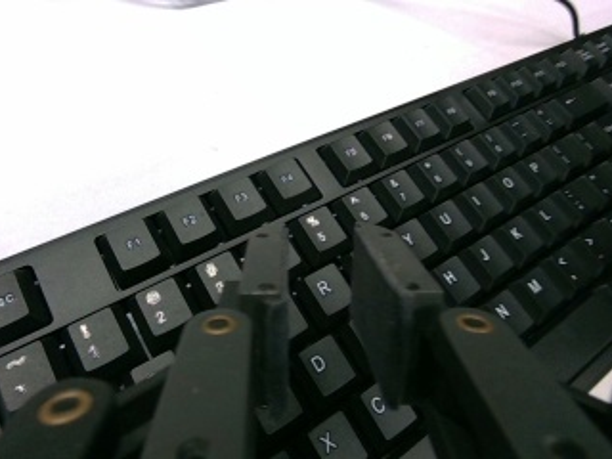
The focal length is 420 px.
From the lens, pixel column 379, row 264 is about 8.1 centimetres away.
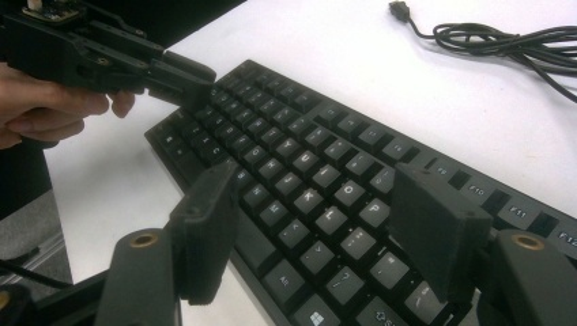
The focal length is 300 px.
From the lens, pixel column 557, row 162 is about 16.7 centimetres away.
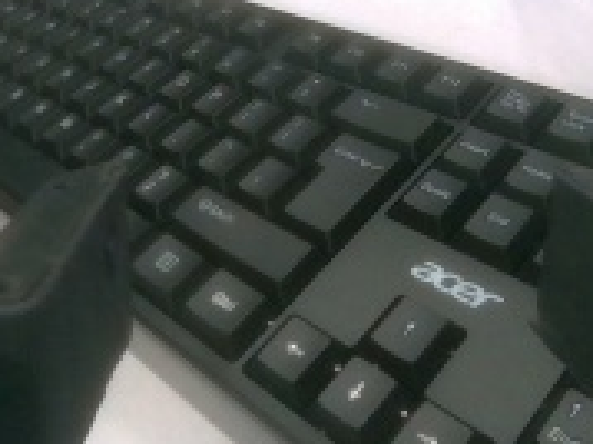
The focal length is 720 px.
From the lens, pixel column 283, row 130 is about 22.3 centimetres away.
